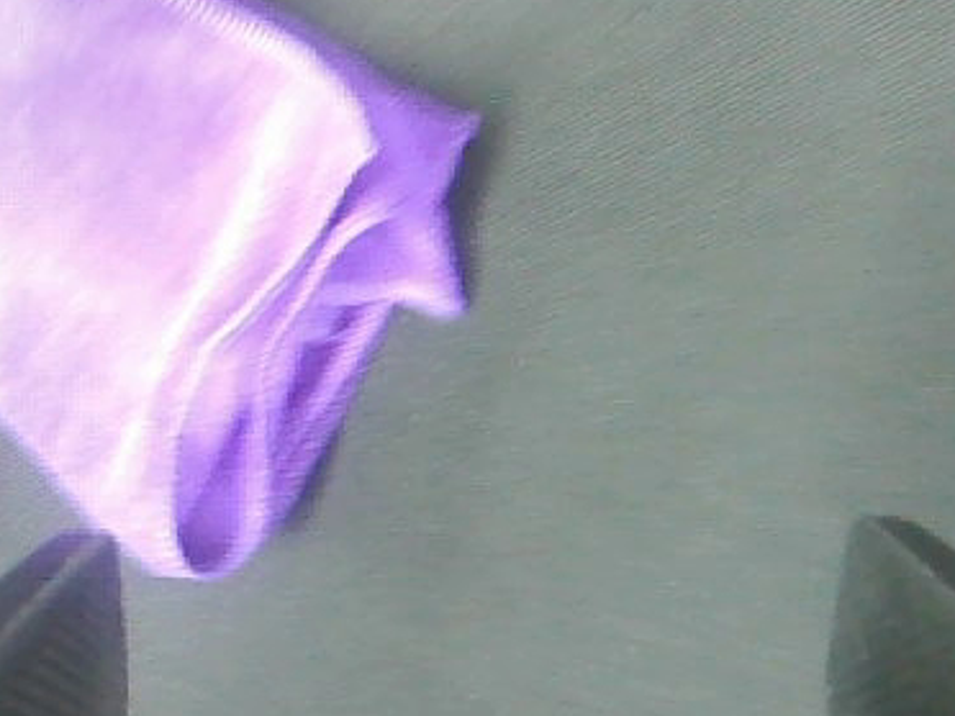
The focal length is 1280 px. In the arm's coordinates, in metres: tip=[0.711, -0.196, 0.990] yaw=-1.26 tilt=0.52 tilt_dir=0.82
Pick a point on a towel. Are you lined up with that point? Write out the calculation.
Towel: pixel (134, 316)
Where the gripper would land: (686, 476)
Offset right in the image ~ -0.158 m
Offset up in the image ~ 0.044 m
Image right, in the arm's axes = (cos(yaw), sin(yaw)) = (cos(-1.26), sin(-1.26)) = (0.306, -0.952)
Image up, in the arm's axes = (-sin(yaw), cos(yaw)) = (0.952, 0.306)
Move = offset right * image right + offset up * image up = -0.158 * (0.306, -0.952) + 0.044 * (0.952, 0.306) = (-0.006, 0.164) m
Goal = tip + move = (0.711, -0.196) + (-0.006, 0.164) = (0.705, -0.032) m
Length of the move = sqrt((-0.006)**2 + 0.164**2) = 0.164 m
Lined up (within 0.02 m)? 0.164 >= 0.02, so no
